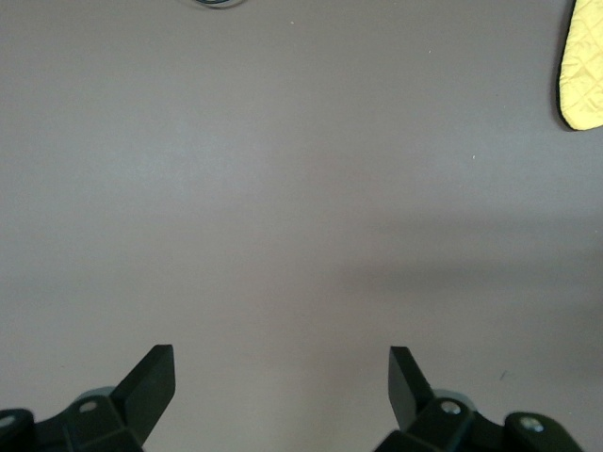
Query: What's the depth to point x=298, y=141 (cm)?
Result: 58.4cm.
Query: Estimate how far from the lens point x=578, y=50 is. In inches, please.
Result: 21.9in.
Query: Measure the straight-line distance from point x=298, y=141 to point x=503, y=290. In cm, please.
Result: 42.2cm.
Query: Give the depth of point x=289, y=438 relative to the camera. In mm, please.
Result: 639mm.
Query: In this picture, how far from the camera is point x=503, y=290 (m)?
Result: 0.610m.
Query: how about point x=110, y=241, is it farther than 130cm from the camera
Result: No.
